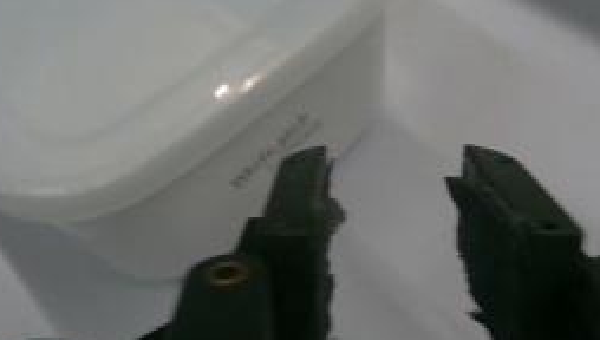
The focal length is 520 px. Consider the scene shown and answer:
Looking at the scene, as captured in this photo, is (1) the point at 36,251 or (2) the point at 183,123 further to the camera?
(1) the point at 36,251

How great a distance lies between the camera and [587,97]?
0.549ft

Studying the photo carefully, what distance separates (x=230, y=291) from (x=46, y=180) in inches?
2.17

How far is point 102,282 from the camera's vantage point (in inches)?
6.35

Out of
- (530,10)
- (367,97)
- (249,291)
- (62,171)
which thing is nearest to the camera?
(249,291)

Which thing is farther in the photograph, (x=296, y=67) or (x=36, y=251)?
(x=36, y=251)

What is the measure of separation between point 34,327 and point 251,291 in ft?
0.38

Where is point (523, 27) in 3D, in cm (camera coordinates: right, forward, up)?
(8.5, 18.7, 5.4)

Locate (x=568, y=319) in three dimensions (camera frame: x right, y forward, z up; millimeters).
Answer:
(39, 72, -22)

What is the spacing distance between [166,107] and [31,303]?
90 millimetres

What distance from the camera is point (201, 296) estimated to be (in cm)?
6.8

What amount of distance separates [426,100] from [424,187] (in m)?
0.04

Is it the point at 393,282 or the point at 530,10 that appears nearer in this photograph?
the point at 393,282

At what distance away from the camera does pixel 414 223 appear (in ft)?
0.51

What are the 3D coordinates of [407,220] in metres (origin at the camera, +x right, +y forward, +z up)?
(0.033, 0.156, -0.016)

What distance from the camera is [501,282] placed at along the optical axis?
0.08 meters

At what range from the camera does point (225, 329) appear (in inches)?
2.46

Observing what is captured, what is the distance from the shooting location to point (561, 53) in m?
0.18

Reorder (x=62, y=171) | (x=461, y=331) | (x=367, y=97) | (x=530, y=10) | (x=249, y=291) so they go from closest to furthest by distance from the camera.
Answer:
(x=249, y=291)
(x=62, y=171)
(x=461, y=331)
(x=367, y=97)
(x=530, y=10)

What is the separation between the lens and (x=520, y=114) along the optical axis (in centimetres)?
16.8

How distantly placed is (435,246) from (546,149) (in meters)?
0.05

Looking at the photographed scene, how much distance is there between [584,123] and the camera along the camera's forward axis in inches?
6.41
